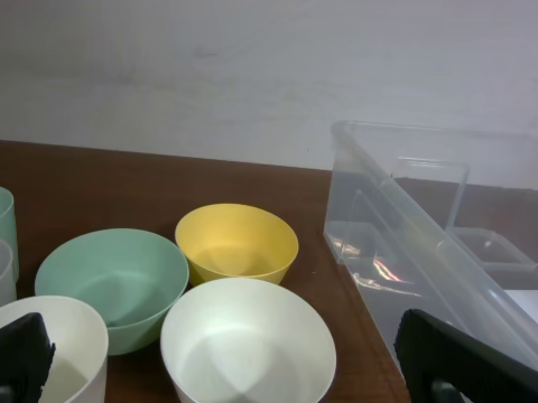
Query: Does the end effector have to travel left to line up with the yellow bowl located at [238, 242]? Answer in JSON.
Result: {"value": false}
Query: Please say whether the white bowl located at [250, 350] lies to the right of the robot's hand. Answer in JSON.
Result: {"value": true}
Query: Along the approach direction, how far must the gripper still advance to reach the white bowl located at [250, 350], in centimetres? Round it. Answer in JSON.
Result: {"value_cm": 14}
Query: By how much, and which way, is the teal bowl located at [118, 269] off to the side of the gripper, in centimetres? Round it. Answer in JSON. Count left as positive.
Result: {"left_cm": 10}
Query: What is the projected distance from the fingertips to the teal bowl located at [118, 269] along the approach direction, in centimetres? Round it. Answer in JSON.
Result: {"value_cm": 21}
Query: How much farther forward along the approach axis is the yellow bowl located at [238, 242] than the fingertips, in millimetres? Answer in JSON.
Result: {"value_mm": 277}
